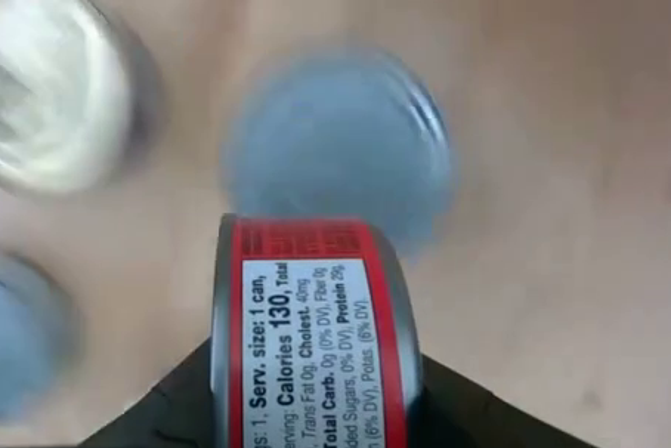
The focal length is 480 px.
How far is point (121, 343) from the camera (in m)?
0.260
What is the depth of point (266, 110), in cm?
21.3
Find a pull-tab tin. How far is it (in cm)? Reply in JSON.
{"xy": [317, 368], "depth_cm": 7.5}
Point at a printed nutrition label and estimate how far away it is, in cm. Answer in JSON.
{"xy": [314, 398], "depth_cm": 7.3}
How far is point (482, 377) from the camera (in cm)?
22.5
